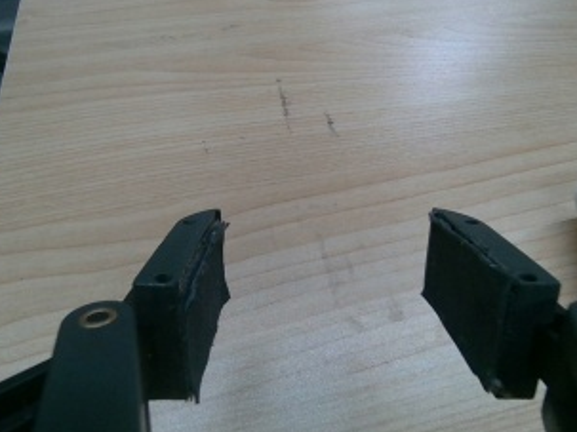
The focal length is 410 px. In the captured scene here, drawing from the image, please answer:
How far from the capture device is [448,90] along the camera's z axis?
224 millimetres

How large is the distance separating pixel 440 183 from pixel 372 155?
0.112ft

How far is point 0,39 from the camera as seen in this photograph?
47.66 inches

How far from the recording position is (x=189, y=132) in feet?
0.68

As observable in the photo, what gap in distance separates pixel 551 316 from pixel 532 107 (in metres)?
0.18

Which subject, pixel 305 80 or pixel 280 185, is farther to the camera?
pixel 305 80

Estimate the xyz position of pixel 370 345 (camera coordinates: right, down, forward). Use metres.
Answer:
(0.030, 0.047, 0.149)

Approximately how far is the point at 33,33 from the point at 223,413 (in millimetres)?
255

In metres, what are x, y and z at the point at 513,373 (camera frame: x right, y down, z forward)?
(0.041, 0.029, 0.075)

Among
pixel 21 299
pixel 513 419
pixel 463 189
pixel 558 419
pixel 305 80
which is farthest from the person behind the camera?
pixel 305 80

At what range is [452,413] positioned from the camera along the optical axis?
0.449ft

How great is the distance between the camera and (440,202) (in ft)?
0.60

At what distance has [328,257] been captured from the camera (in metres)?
0.17

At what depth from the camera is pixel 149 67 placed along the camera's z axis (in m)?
0.23

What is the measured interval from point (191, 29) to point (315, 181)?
0.14 metres

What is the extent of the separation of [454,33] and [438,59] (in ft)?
0.10

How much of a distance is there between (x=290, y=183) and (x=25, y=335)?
4.77 inches

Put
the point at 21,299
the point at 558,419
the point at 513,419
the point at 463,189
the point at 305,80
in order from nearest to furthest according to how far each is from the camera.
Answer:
1. the point at 558,419
2. the point at 513,419
3. the point at 21,299
4. the point at 463,189
5. the point at 305,80

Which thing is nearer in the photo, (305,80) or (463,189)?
(463,189)

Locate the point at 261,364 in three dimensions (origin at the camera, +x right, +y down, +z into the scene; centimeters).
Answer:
(-0.9, 5.2, 14.6)

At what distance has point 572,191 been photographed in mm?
188

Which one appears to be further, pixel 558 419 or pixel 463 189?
pixel 463 189

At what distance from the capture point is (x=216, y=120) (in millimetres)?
212
